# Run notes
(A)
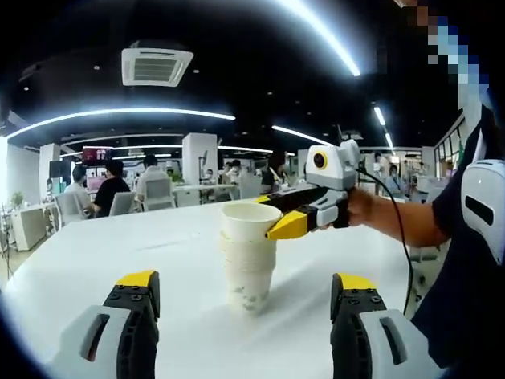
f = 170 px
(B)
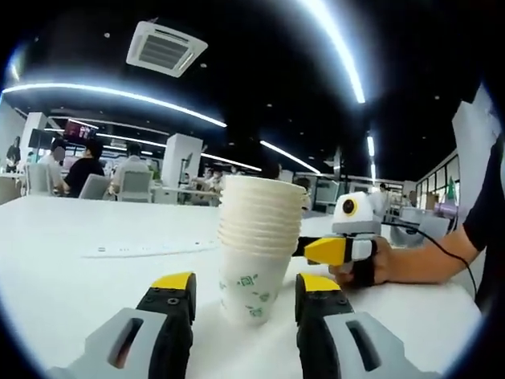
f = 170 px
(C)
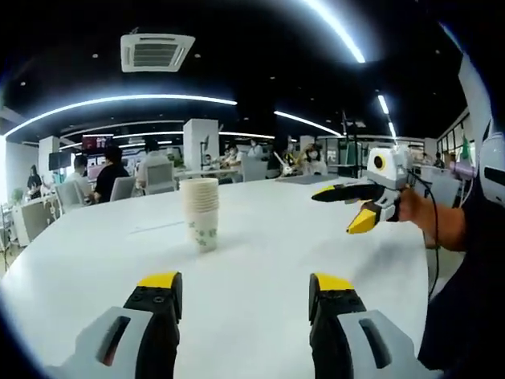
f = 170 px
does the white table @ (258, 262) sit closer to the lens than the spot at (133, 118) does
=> Yes
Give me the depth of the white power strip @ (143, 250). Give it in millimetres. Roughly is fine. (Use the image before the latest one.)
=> 240 mm
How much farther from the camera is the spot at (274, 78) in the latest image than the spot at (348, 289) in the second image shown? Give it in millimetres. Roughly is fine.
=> 2767 mm
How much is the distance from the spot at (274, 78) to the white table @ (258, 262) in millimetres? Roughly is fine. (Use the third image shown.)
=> 3651 mm
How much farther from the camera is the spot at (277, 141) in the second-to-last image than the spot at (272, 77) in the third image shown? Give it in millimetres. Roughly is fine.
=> 2115 mm
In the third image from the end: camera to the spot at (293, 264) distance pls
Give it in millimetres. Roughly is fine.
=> 348 mm
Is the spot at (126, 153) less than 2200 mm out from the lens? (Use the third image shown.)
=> No
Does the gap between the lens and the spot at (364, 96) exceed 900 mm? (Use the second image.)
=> Yes
